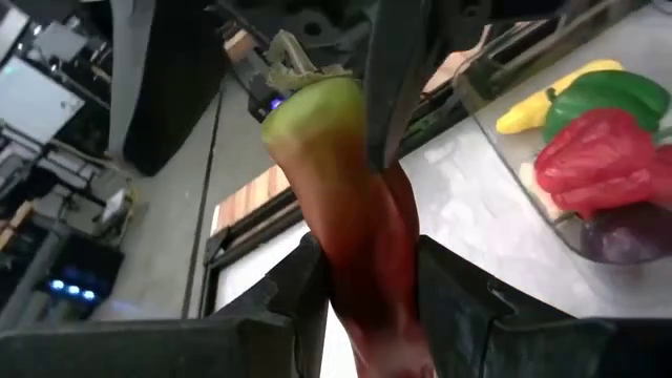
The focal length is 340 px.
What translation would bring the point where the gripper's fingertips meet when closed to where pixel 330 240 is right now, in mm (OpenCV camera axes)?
(-13, -6, -17)

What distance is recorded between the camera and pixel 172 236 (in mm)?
2756

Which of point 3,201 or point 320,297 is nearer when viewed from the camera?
point 320,297

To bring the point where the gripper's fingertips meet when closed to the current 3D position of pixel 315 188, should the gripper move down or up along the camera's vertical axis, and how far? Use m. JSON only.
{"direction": "up", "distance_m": 0.020}

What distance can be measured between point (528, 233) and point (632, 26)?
274 millimetres

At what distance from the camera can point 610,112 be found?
236mm

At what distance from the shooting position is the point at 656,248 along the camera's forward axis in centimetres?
21.6

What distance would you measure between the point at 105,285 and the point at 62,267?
34.3 cm

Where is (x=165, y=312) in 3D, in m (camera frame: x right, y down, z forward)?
(-1.133, 0.783, 2.199)

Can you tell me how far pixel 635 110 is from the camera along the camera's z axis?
0.862 ft

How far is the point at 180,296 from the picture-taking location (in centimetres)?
219.8

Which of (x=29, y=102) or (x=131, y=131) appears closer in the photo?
(x=131, y=131)

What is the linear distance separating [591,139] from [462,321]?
0.776ft

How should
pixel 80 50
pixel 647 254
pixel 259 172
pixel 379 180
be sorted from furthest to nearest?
1. pixel 80 50
2. pixel 259 172
3. pixel 647 254
4. pixel 379 180

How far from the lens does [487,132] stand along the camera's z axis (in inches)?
16.35

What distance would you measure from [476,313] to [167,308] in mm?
2549

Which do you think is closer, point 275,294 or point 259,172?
point 275,294

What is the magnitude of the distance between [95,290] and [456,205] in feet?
10.973

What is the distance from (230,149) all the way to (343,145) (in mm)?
3104

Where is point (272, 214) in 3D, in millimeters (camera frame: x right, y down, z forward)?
(-114, 38, 579)

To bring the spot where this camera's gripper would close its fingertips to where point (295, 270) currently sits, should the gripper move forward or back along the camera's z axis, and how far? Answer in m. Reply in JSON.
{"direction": "back", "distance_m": 0.030}

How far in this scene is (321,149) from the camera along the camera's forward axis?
87 millimetres

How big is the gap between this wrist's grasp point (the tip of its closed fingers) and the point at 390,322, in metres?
0.022

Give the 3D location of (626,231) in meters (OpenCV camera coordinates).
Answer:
(0.196, 0.027, 0.229)

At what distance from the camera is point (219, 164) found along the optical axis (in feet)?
9.724

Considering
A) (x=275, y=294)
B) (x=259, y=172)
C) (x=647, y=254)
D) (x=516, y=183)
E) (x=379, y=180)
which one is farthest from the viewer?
(x=259, y=172)

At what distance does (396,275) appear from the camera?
0.310 ft
